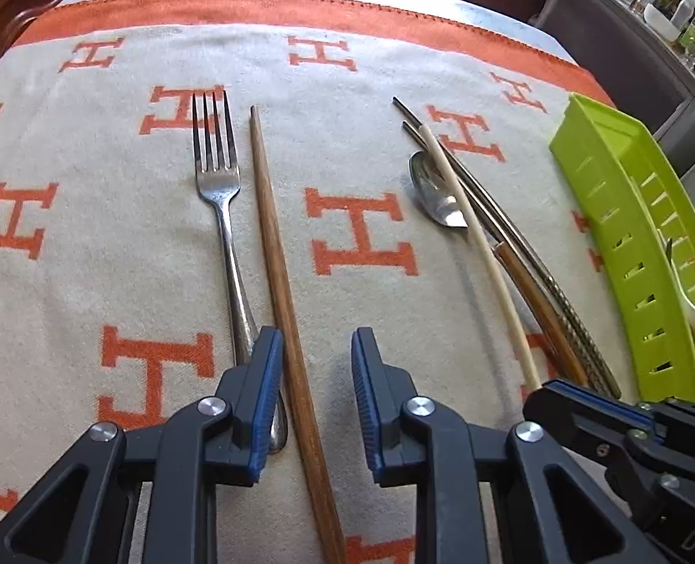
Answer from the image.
What's the distance to pixel (x=528, y=311) from the camera position in mm? Number only. 168
How far back from the lens is pixel (x=262, y=61) in mm? Number only. 204
Which is at a greater distance from the camera, pixel (x=486, y=284) or pixel (x=90, y=344)? pixel (x=486, y=284)
What's the distance from my viewpoint to pixel (x=396, y=176) in mm? Number only. 184
Would you say pixel (x=277, y=89) is behind pixel (x=113, y=206), depth-wise, from the camera's view? yes
